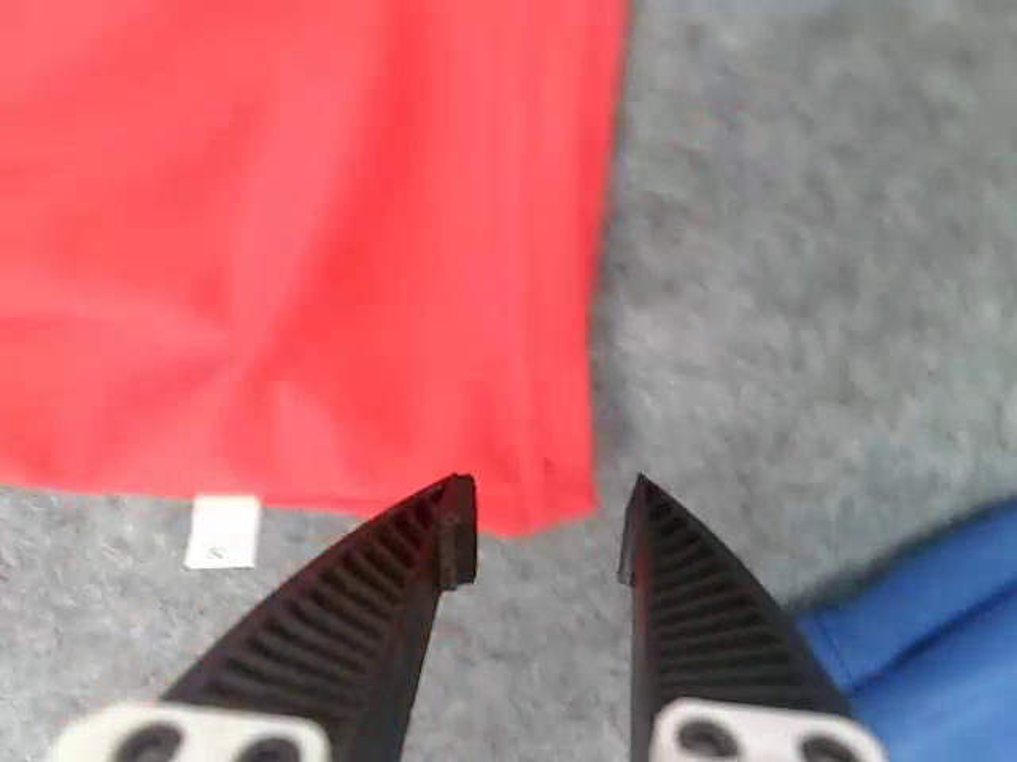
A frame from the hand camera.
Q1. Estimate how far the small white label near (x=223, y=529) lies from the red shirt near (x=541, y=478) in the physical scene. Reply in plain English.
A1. Straight-line distance, the red shirt near (x=541, y=478) to the small white label near (x=223, y=529): 8.5 centimetres.

